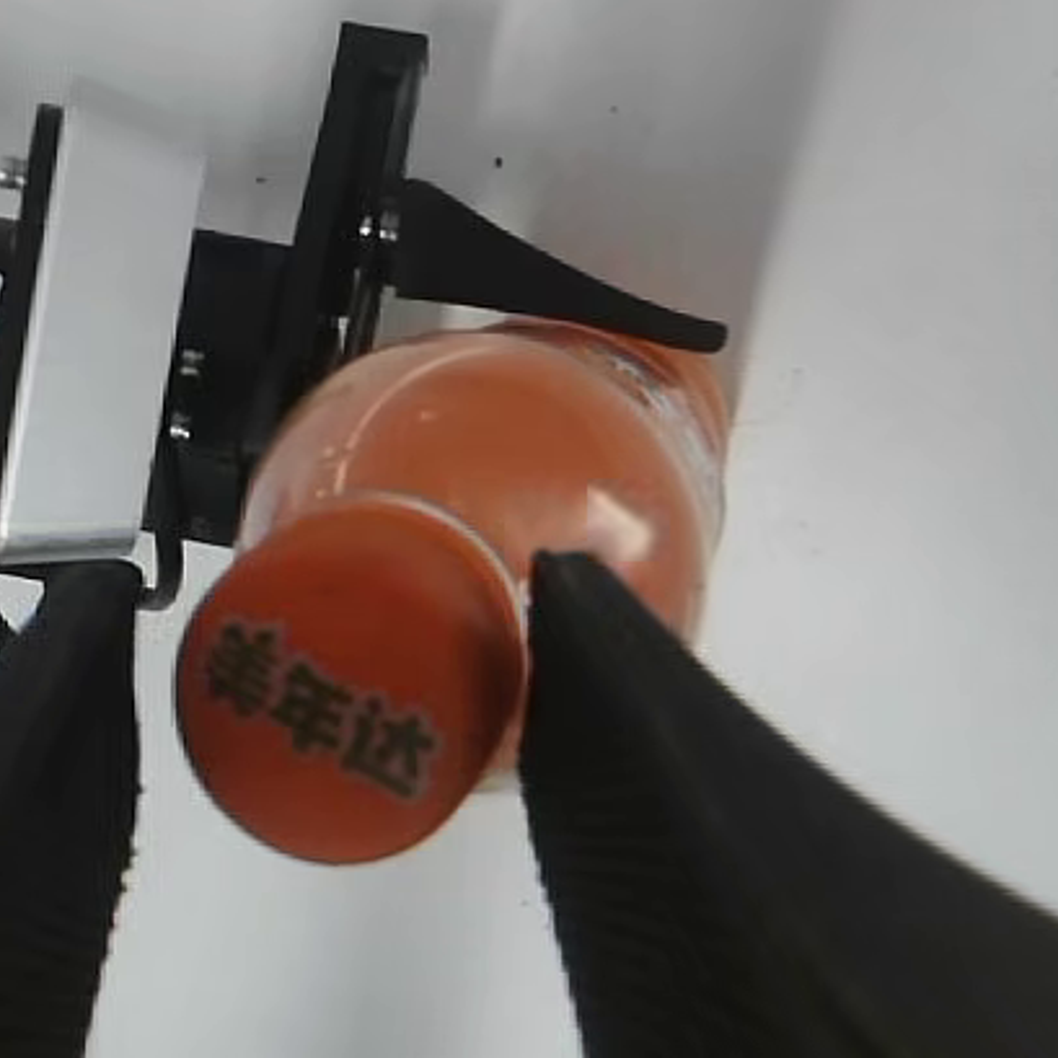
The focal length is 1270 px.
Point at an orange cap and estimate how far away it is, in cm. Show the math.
Pixel: (353, 655)
Endpoints: (227, 571), (477, 780)
Span in pixels = √((477 − 227)² + (780 − 571)²) = 326 px
Actual span ≈ 2.8 cm
Depth = focal length × actual span / span in pixels = 1270 × 2.8 / 326 = 10.9 cm
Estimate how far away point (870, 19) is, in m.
0.35
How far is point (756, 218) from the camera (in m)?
0.36
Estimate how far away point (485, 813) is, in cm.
40.8
